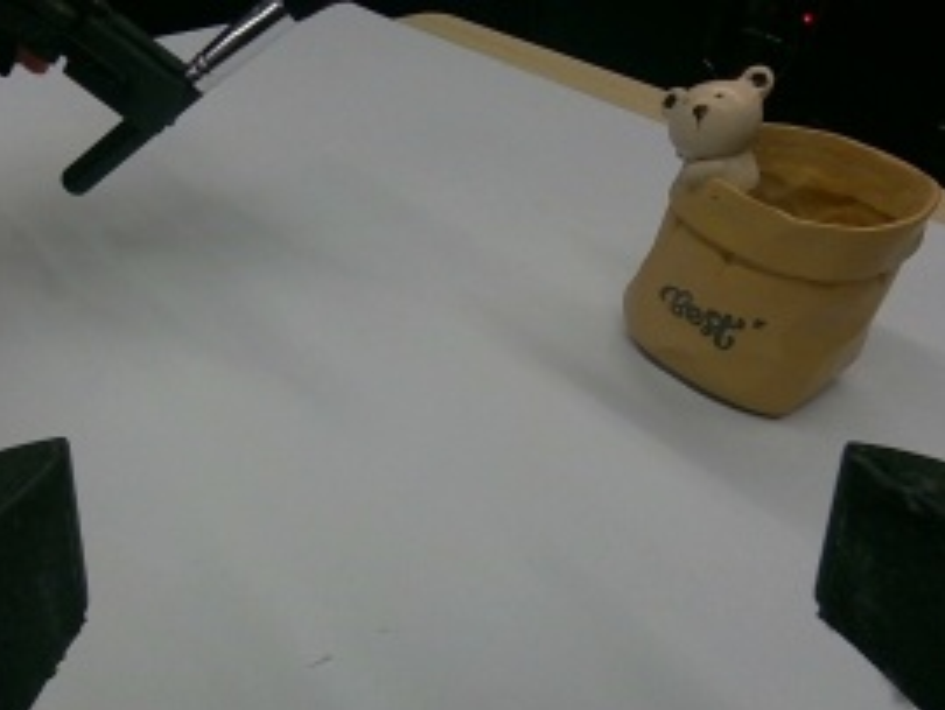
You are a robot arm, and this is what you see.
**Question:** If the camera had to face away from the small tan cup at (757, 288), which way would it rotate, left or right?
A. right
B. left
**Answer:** B. left

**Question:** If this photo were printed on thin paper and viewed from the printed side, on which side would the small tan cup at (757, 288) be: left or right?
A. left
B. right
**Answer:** B. right

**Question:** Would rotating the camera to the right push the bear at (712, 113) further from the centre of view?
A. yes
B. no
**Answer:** B. no

